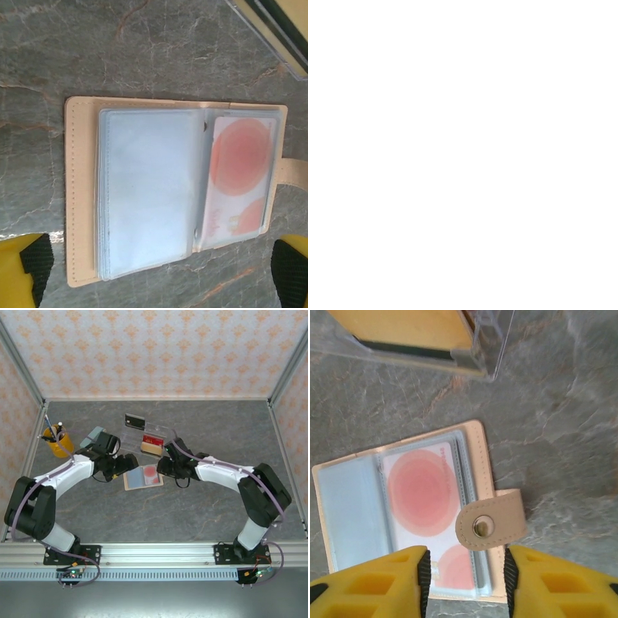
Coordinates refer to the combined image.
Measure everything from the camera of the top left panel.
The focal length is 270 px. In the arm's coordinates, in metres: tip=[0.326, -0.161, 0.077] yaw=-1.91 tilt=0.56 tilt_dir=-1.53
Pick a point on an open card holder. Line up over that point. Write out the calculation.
Open card holder: pixel (148, 194)
Going straight down, the gripper lands at: (107, 189)
Error right in the image ≈ 0.024 m
Error up in the image ≈ -0.007 m
Image right, in the arm's axes = (cos(yaw), sin(yaw)) = (cos(-1.91), sin(-1.91)) = (-0.333, -0.943)
Image up, in the arm's axes = (-sin(yaw), cos(yaw)) = (0.943, -0.333)
Move = error right * image right + error up * image up = 0.024 * (-0.333, -0.943) + (-0.007) * (0.943, -0.333) = (-0.015, -0.020) m
Goal = tip + move = (0.326, -0.161) + (-0.015, -0.020) = (0.311, -0.181) m
Length of the move = sqrt((-0.015)^2 + (-0.020)^2) = 0.025 m
Lined up already (within 0.02 m)? 0.025 >= 0.02, so no
